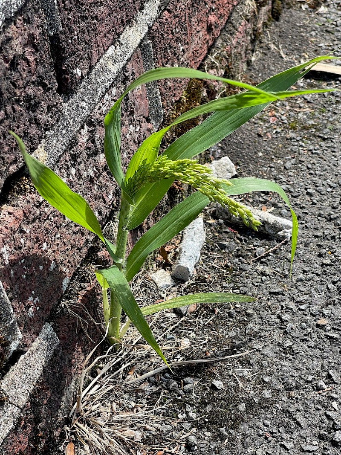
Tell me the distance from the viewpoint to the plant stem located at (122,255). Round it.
0.52m
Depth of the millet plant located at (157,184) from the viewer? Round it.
0.52m
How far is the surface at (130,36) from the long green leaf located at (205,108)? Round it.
0.16m
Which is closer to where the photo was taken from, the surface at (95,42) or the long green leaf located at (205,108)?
the long green leaf located at (205,108)
